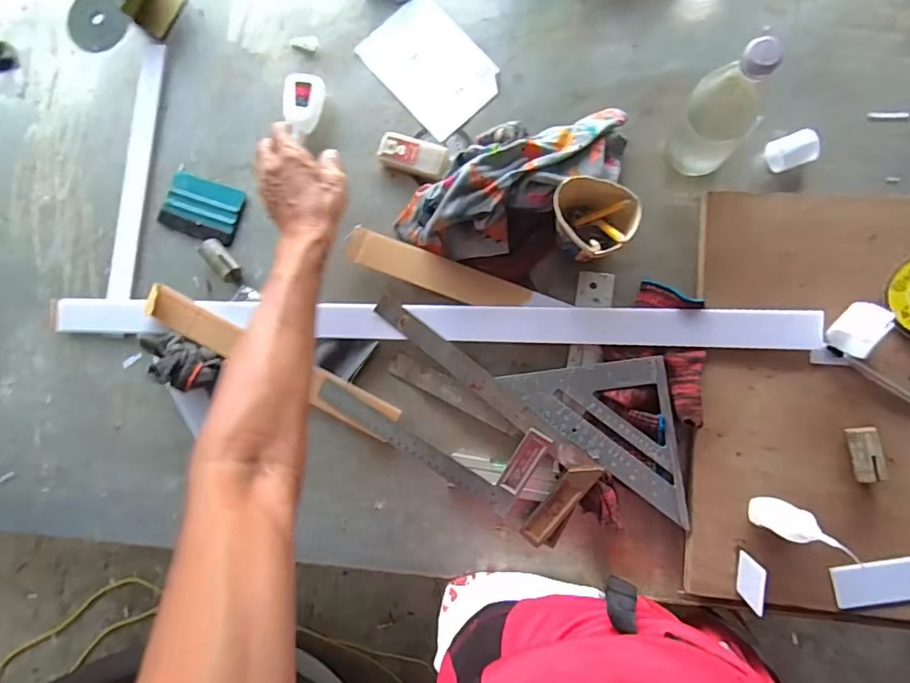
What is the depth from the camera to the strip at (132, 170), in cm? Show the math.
Edge pixels: (155, 42), (119, 299)
Actual size parallel to the image plane ≈ 32.8 cm
Apparent size = √((155 - 119)² + (299 - 42)²) = 260 px
Focal length ≈ 520 px
Depth = focal length × actual size / apparent size = 520 × 32.8 / 260 = 65.6 cm
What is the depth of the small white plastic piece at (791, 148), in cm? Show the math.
Edge pixels: (764, 160), (819, 140)
Actual size parallel to the image plane ≈ 6.4 cm
Apparent size = √((819 - 764)² + (160 - 140)²) = 59 px
Depth = focal length × actual size / apparent size = 520 × 6.4 / 59 = 56.4 cm
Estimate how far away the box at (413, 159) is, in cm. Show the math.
Edge pixels: (377, 148), (448, 167)
Actual size parallel to the image plane ≈ 8.7 cm
Apparent size = √((448 - 377)² + (167 - 148)²) = 73 px
Depth = focal length × actual size / apparent size = 520 × 8.7 / 73 = 62.0 cm
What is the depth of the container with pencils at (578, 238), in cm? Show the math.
Edge pixels: (554, 215), (641, 215)
Actual size parallel to the image plane ≈ 9.2 cm
Apparent size = 641 - 554 = 87 px
Depth = focal length × actual size / apparent size = 520 × 9.2 / 87 = 55.0 cm
